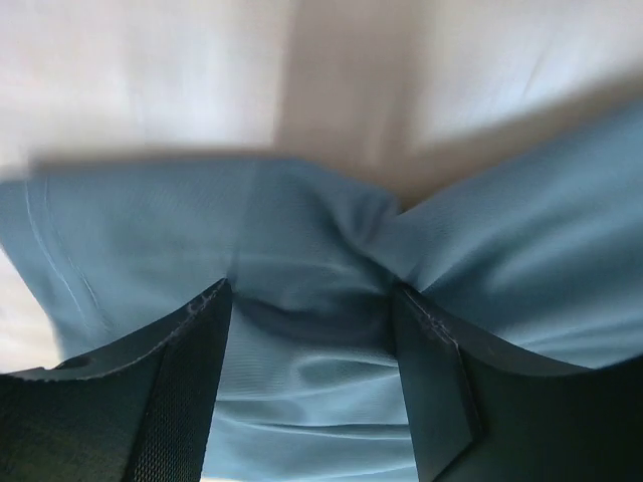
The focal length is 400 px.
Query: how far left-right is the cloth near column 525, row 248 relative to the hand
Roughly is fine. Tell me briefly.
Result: Looks like 3 in right.
